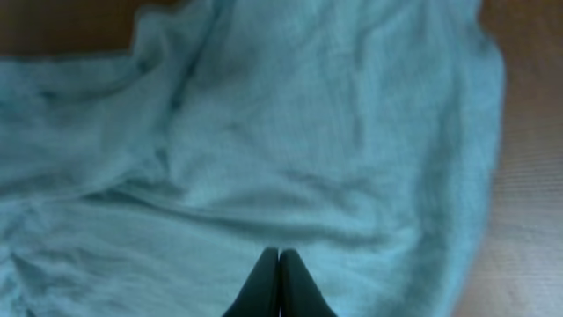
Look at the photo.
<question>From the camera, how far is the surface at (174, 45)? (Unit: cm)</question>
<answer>~20.6 cm</answer>
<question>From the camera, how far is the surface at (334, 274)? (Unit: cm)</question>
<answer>~20.1 cm</answer>
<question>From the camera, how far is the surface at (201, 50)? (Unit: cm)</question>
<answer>~20.0 cm</answer>
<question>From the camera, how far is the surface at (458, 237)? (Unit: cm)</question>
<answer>~16.9 cm</answer>
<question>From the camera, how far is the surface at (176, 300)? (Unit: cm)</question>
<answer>~26.1 cm</answer>
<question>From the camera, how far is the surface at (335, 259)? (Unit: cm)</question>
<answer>~19.9 cm</answer>
